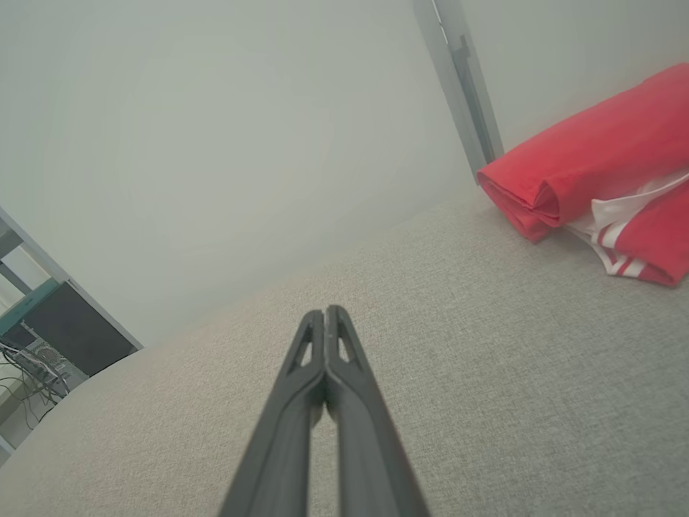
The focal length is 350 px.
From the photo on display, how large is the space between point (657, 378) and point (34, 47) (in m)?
0.974

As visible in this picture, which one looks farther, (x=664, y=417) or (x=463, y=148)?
(x=463, y=148)

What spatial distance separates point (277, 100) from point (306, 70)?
0.075m

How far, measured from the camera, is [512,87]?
2.187 feet

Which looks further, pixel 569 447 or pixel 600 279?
pixel 600 279

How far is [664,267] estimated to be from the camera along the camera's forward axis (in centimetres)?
20.9

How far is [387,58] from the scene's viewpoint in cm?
65.0

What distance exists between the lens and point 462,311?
0.271m

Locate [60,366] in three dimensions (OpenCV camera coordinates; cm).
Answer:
(-112.7, 42.6, 128.5)

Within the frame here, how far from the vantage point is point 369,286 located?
369 mm

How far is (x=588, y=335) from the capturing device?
20.9 cm

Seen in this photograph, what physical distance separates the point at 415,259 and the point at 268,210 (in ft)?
1.539

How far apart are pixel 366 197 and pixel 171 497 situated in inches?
24.06

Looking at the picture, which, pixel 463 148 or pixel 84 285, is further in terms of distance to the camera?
pixel 84 285

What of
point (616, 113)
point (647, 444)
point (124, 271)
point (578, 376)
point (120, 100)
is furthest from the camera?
point (124, 271)

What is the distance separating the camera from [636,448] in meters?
0.155

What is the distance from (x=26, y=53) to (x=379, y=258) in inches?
30.57

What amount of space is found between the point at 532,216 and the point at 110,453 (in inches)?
19.19

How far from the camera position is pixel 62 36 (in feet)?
2.054

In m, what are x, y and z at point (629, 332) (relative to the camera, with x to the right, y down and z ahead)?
(0.157, 0.041, 0.200)

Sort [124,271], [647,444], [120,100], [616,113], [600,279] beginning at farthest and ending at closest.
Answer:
[124,271] → [120,100] → [616,113] → [600,279] → [647,444]

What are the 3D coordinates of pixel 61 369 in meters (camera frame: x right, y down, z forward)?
(-1.123, 0.437, 1.283)

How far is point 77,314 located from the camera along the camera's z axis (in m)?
1.477
